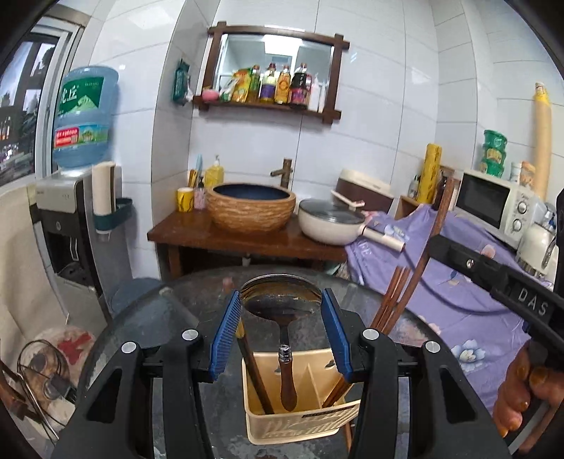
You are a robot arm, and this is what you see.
1. How far from the camera would you say point (156, 298) is?
[A] 744 mm
[B] 441 mm
[B] 441 mm
2. Is the gap between the camera and point (301, 107) smaller than 1700 mm?
[A] No
[B] Yes
[B] Yes
3. Find the distance between point (310, 171) and point (156, 298).
[A] 977 mm
[B] 1739 mm
[C] 3093 mm
[D] 549 mm
[A] 977 mm
4. Looking at this photo, what's the depth of point (268, 268)?
[A] 649 mm
[B] 81 mm
[C] 325 mm
[D] 162 mm
[A] 649 mm
5. From this vantage point, how far off is point (374, 95)?
[A] 964 mm
[B] 647 mm
[A] 964 mm
